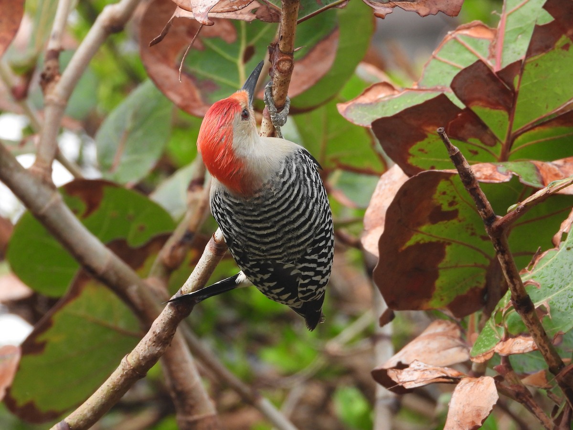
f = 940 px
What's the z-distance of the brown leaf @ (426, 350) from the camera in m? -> 0.59 m
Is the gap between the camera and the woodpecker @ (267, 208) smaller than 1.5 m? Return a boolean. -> True
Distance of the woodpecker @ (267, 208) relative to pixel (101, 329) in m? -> 0.17 m
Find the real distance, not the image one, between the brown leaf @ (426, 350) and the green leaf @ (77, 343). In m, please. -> 0.28 m
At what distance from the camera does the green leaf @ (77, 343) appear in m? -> 0.73 m
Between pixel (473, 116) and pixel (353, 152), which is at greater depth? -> Pixel (353, 152)
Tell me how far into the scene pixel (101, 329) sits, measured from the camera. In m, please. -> 0.73 m
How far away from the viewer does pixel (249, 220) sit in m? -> 0.68 m
